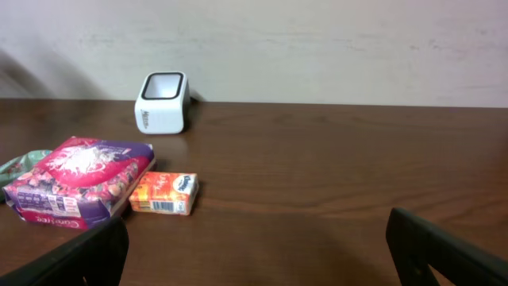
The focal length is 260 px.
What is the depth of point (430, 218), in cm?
30.4
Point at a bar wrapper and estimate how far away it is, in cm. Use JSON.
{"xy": [164, 191], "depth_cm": 30.6}
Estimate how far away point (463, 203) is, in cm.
32.3
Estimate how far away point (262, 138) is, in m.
0.467
